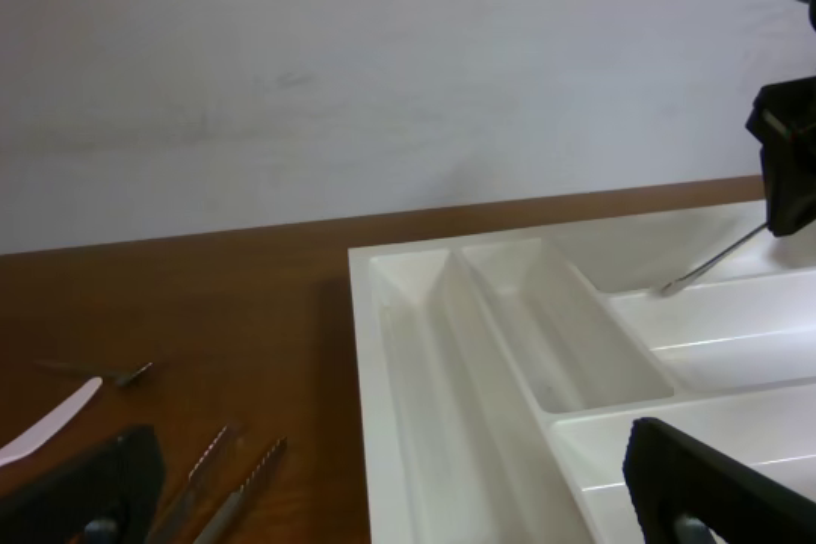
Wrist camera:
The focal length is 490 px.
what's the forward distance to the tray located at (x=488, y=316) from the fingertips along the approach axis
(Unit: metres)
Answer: 0.217 m
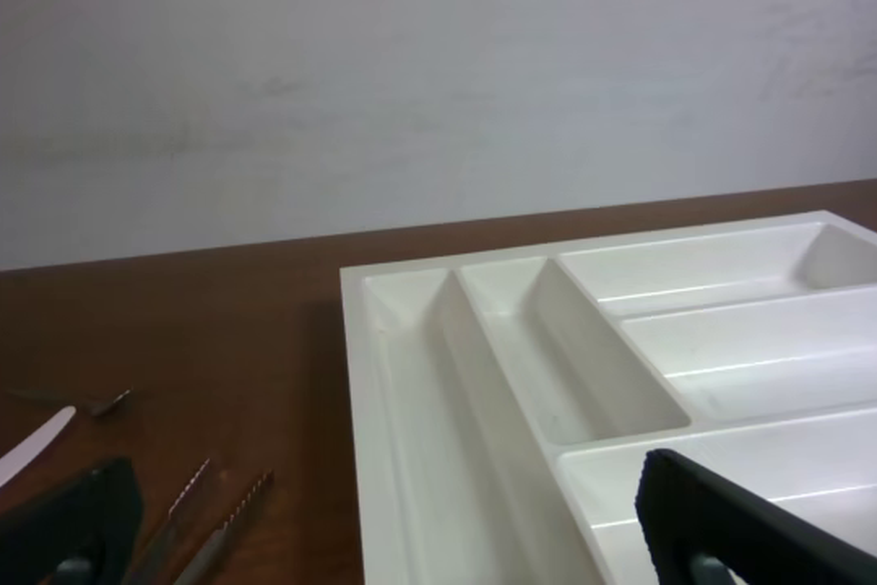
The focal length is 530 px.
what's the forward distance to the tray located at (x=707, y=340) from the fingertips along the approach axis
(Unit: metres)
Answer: 0.243 m
